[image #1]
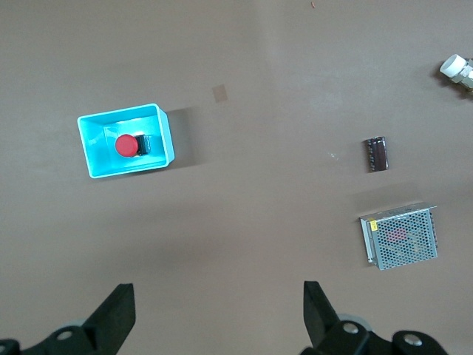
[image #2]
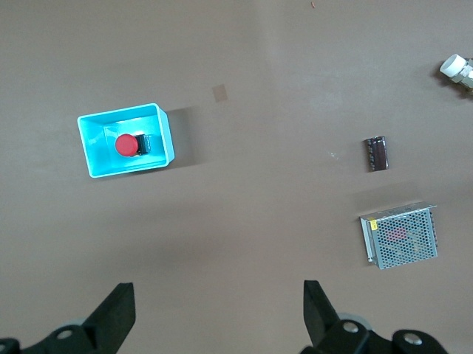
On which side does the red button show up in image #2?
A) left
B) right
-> A
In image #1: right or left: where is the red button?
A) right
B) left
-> B
